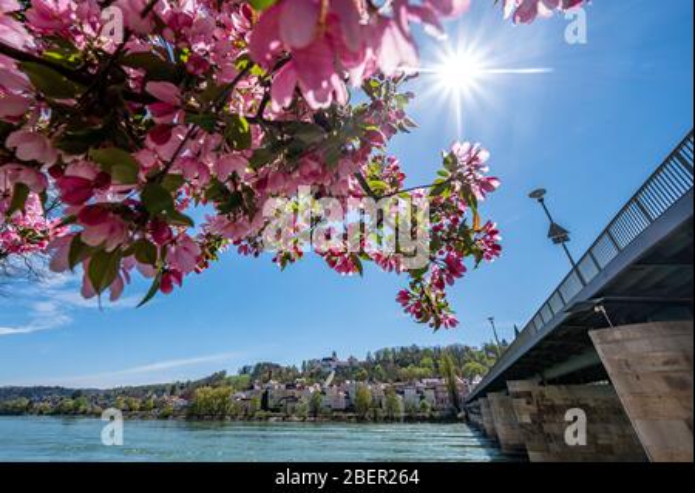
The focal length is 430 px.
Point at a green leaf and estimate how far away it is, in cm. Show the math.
Location: (50, 81)
Opposite edges: (20, 65), (76, 95)
Span in the image = sqrt((76 - 20)^2 + (95 - 65)^2) = 64 px
Actual span: about 4.7 cm
Distance = focal length * actual span / span in the image = 430 * 4.7 / 64 = 31.6 cm
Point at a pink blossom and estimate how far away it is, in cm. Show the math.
Location: (31, 147)
Opposite edges: (8, 136), (56, 158)
Span in the image = sqrt((56 - 8)^2 + (158 - 136)^2) = 53 px
Actual span: about 4.0 cm
Distance = focal length * actual span / span in the image = 430 * 4.0 / 53 = 32.5 cm
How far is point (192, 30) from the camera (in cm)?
34.7
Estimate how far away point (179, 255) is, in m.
0.342
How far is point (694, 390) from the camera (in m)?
0.283
